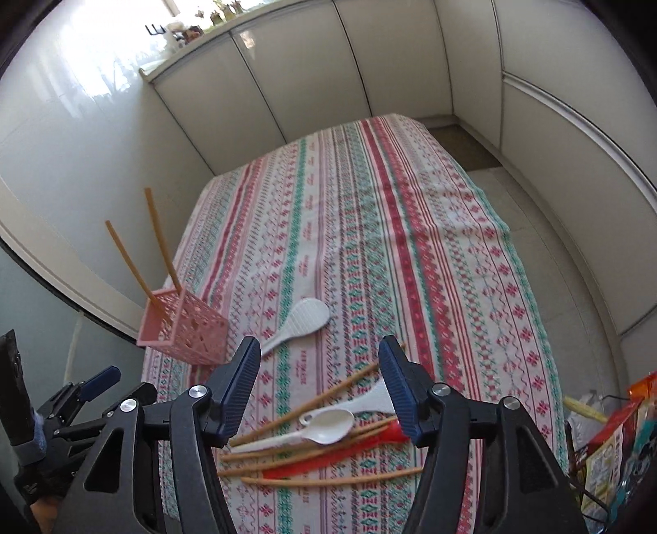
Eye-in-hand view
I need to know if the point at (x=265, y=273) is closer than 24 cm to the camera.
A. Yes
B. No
B
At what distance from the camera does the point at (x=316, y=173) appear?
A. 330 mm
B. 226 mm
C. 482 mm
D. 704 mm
C
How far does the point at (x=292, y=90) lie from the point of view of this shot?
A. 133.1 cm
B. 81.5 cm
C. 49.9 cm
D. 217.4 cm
B
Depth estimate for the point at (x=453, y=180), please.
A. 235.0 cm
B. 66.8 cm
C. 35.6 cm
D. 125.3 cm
C
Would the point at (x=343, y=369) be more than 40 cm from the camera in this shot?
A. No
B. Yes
A
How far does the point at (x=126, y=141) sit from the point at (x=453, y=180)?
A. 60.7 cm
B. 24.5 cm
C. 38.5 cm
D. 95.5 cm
D
